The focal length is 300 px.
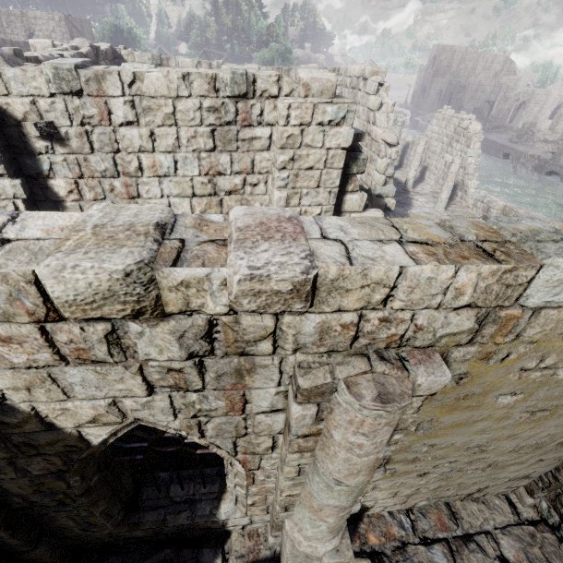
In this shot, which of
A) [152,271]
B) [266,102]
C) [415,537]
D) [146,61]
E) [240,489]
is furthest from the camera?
[146,61]

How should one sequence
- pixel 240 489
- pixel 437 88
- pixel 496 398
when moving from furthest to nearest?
pixel 437 88
pixel 240 489
pixel 496 398

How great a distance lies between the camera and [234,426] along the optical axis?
314 cm

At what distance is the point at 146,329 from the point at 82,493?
3.20 meters

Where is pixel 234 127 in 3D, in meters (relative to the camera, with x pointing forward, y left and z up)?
(5.07, 0.80, 2.65)

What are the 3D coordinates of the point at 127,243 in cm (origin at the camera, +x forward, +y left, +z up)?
(193, 101, 25)

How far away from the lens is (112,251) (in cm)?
184

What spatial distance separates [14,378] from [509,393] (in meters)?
4.90

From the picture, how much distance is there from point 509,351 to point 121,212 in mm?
3699

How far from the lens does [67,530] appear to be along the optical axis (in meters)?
4.44

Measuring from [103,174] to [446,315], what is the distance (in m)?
5.70

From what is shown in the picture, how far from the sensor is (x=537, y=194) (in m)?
32.6

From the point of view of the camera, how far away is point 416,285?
219cm

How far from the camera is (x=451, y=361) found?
2.88 meters

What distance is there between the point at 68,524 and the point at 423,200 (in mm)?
21832

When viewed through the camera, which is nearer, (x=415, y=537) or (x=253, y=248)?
(x=253, y=248)

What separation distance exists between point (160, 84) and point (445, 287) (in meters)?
4.91

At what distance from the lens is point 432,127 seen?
21789 mm

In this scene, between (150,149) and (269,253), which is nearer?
(269,253)

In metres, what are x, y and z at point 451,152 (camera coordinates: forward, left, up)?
(20.09, -11.58, 8.77)

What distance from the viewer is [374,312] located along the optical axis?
7.56 ft

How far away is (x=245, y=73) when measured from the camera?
4568 mm

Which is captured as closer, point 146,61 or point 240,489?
point 240,489
